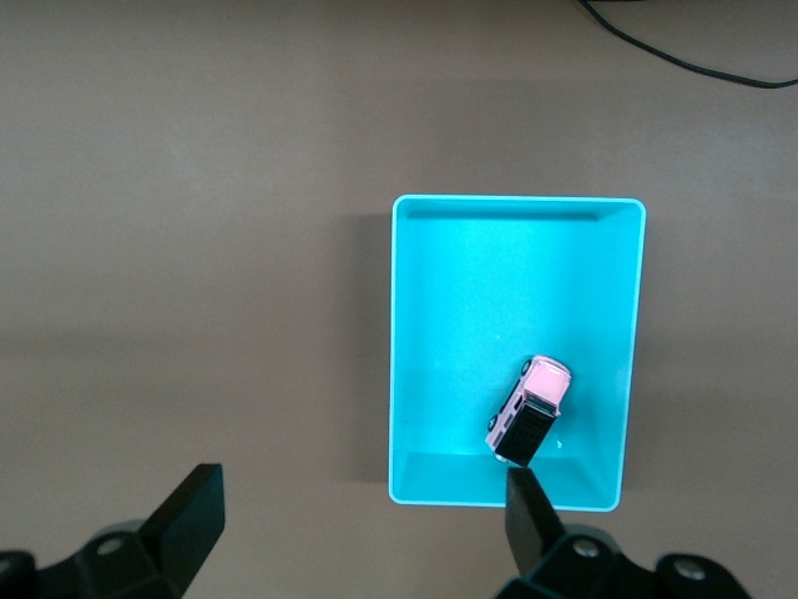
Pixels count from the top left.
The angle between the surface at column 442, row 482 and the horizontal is 84 deg.
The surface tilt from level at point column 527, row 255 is 0 deg.
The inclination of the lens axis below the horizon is 81 deg.
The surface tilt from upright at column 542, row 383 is 76 deg.
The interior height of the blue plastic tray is 3.6 in.
